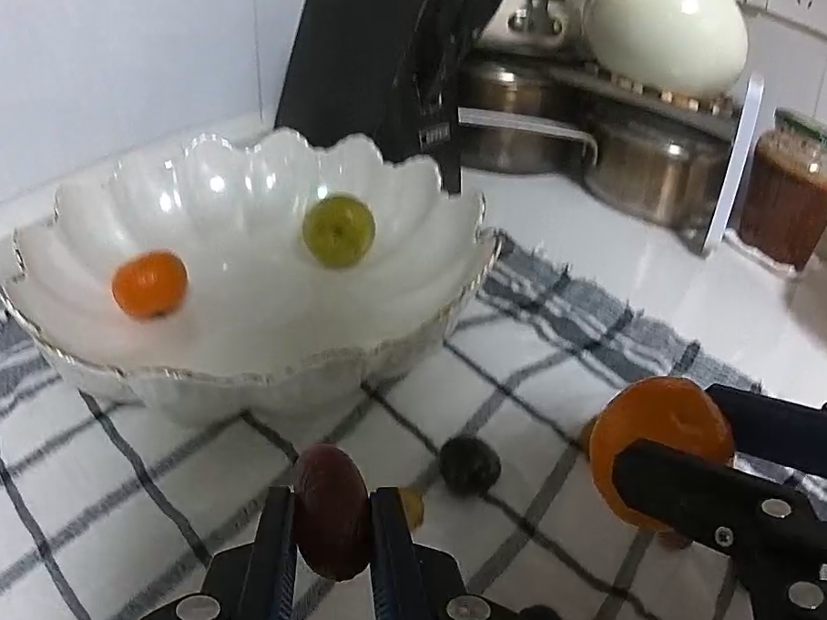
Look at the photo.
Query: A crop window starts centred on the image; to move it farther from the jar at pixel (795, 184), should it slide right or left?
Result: left
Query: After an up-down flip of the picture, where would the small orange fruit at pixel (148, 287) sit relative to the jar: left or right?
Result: left
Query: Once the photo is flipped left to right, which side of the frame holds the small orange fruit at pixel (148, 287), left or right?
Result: right
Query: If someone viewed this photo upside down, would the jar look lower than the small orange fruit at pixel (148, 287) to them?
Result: yes
